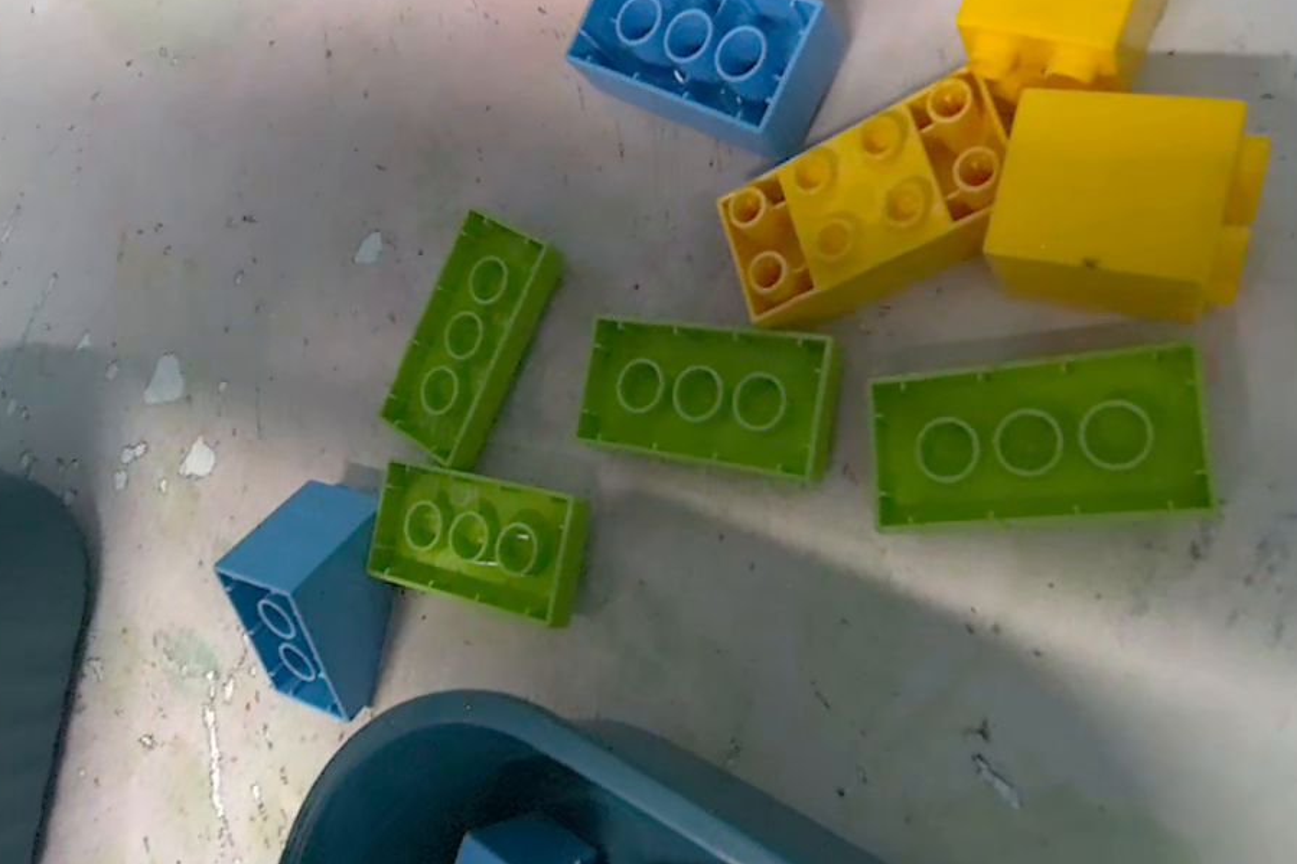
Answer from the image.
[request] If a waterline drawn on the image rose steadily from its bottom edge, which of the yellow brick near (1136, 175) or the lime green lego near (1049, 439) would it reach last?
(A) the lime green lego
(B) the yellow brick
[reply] (B) the yellow brick
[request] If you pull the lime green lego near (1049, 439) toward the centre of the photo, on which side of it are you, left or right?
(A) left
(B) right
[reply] (A) left
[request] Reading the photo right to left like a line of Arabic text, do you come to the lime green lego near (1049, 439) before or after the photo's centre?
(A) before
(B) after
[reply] (A) before
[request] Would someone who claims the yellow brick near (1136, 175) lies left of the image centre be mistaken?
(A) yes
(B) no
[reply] (A) yes
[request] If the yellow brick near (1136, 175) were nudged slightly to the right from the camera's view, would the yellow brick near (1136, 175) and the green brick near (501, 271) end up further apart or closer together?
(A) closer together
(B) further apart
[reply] (B) further apart
